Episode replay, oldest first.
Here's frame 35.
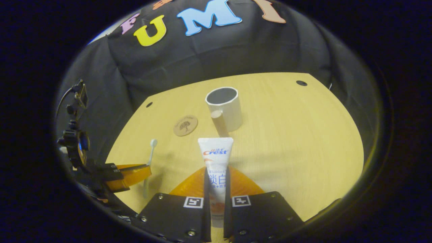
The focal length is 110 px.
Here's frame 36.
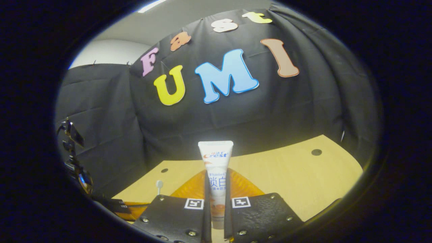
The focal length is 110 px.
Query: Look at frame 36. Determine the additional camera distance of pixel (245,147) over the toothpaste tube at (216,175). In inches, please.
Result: 19.7 in.
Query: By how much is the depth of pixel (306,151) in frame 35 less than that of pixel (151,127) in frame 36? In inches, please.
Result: 27.6 in.
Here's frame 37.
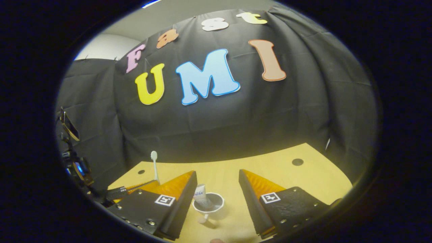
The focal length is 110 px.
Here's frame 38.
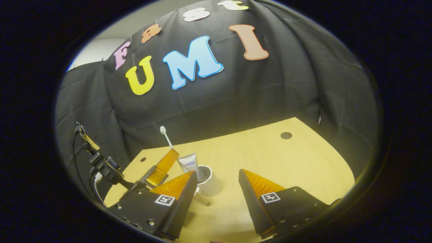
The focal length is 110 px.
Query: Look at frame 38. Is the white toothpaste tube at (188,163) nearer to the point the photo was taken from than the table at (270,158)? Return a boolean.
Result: True
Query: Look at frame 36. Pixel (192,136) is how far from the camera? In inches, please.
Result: 29.1 in.
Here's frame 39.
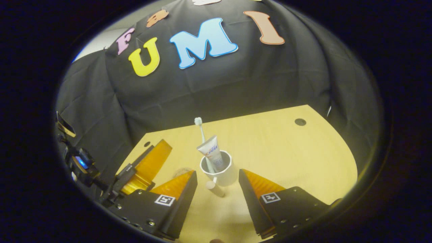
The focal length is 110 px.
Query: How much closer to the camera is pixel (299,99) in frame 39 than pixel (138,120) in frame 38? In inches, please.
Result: 9.5 in.
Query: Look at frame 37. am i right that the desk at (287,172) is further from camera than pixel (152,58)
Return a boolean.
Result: False
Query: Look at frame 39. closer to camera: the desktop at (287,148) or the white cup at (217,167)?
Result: The white cup.
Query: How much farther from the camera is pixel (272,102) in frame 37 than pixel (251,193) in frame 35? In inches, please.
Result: 16.7 in.
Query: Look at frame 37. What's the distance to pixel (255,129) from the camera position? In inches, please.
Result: 21.5 in.
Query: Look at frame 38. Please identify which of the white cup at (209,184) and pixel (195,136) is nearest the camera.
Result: The white cup at (209,184).
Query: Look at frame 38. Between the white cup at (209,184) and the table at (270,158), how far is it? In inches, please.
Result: 8.6 in.
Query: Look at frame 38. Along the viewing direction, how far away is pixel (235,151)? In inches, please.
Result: 16.5 in.
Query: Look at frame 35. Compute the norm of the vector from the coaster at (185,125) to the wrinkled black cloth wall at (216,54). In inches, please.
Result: 19.5 in.
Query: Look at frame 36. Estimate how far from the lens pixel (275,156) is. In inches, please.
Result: 16.1 in.
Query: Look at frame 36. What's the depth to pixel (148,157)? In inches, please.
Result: 34.2 in.
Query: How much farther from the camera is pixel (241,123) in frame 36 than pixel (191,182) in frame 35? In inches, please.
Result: 19.9 in.
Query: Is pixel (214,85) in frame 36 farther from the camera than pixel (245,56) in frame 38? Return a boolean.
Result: True
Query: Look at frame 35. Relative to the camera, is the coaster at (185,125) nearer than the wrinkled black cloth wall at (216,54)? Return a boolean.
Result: True
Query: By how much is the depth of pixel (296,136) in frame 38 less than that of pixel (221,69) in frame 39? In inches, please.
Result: 5.6 in.
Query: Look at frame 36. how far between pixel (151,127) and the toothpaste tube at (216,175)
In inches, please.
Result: 37.8 in.
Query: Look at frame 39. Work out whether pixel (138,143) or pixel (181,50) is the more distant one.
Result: Pixel (138,143).
